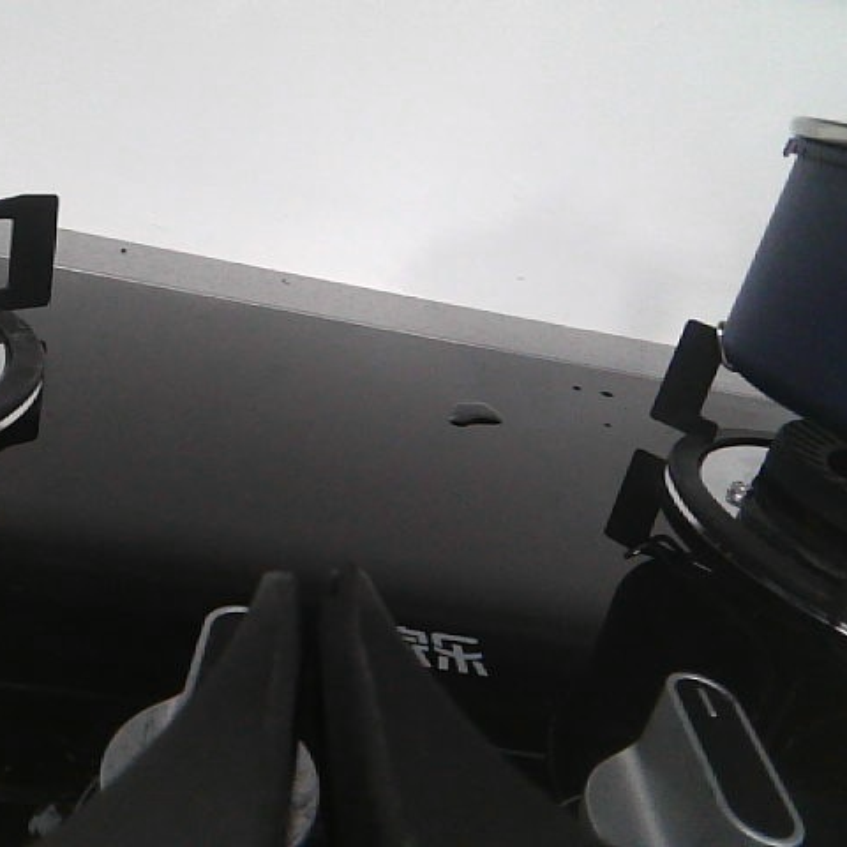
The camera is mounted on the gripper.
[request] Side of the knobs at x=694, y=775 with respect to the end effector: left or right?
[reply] right
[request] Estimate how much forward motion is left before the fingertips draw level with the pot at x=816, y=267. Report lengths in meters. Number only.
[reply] 0.203
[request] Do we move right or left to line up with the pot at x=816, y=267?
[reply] right
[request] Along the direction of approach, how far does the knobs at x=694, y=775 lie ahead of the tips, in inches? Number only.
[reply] 1.1
